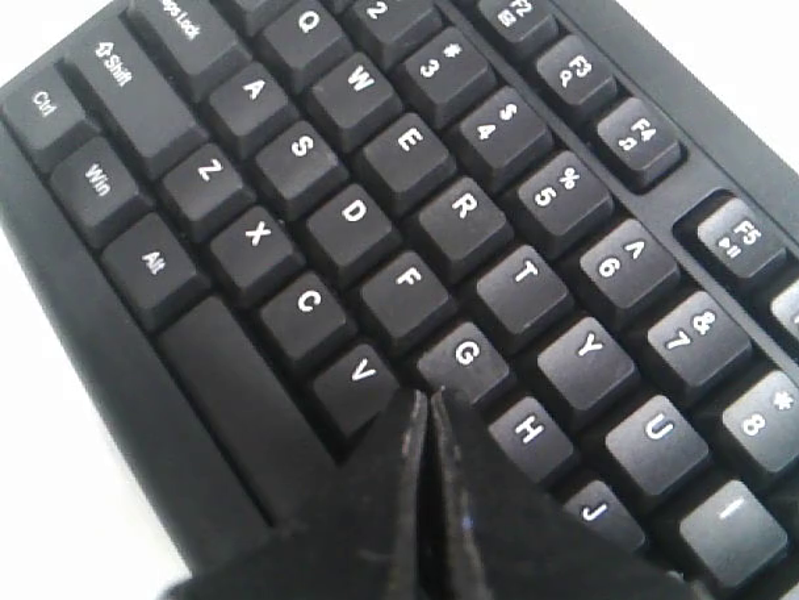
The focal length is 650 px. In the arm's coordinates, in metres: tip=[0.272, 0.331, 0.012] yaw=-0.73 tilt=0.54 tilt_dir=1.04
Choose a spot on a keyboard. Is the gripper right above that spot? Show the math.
Keyboard: pixel (310, 207)
Spot straight below the gripper: (429, 469)
Gap right in the picture ≈ -0.027 m
Gap up in the picture ≈ 0.054 m
Picture right, in the arm's axes = (cos(yaw), sin(yaw)) = (cos(-0.73), sin(-0.73)) = (0.745, -0.667)
Picture up, in the arm's axes = (-sin(yaw), cos(yaw)) = (0.667, 0.745)
Move = gap right · picture right + gap up · picture up = -0.027 · (0.745, -0.667) + 0.054 · (0.667, 0.745) = (0.016, 0.058) m
Target = tip + move = (0.272, 0.331) + (0.016, 0.058) = (0.288, 0.389) m
Length of the move = √(0.016² + 0.058²) = 0.060 m
Lined up (within 0.02 m)? 0.060 ≥ 0.02, so no
